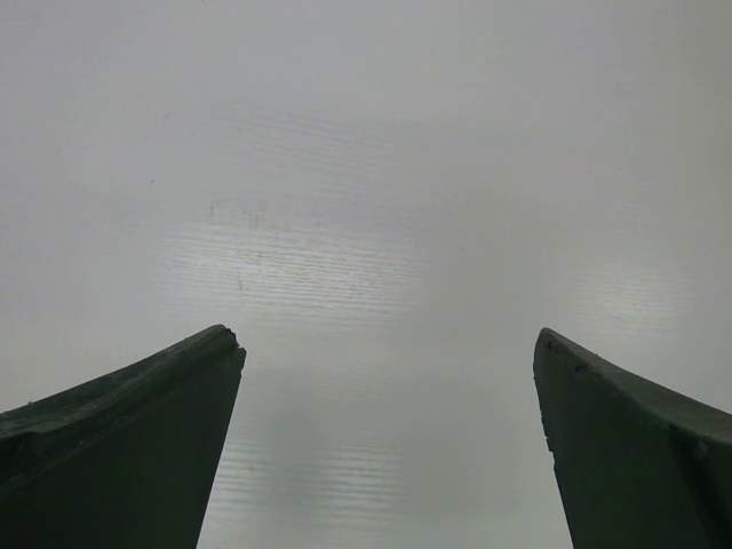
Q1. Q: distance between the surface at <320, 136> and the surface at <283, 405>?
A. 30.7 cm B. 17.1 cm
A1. B. 17.1 cm

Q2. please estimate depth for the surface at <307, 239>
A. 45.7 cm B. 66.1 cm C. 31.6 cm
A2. C. 31.6 cm

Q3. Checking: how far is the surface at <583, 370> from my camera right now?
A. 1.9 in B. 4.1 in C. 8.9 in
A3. B. 4.1 in

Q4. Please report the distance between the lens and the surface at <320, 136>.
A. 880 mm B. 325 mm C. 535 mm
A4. B. 325 mm

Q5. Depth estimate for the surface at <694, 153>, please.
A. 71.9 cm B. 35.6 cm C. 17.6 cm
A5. B. 35.6 cm

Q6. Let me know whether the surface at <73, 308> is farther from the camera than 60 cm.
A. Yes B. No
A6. B. No

